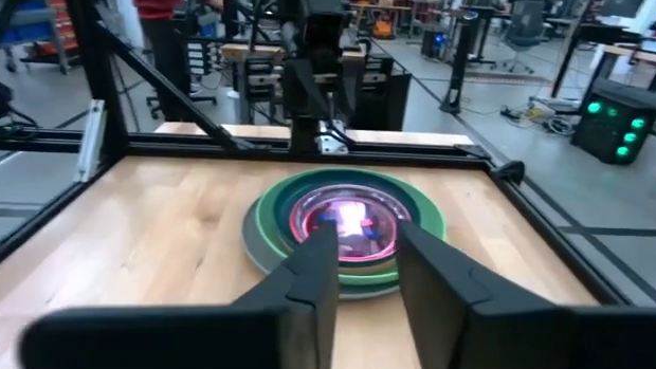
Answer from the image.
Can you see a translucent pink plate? yes
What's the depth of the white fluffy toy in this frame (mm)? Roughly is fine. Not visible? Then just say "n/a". n/a
